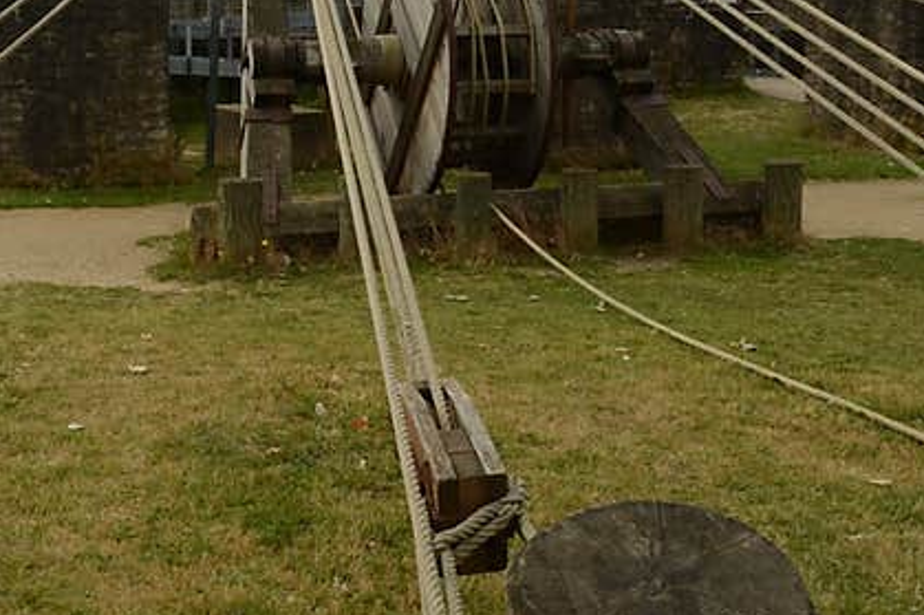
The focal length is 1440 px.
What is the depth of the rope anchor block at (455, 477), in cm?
288.1
